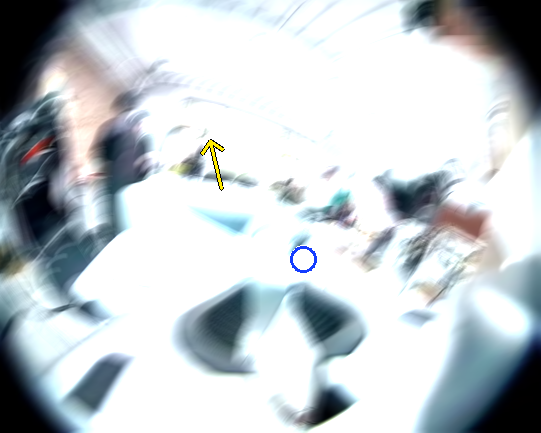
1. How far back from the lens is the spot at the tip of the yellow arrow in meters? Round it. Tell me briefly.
It's roughly 2.6m from the lens.
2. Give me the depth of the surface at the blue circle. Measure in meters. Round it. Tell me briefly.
Roughly 2.4m.
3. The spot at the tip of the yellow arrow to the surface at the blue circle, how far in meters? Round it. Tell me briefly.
About 3.4m.
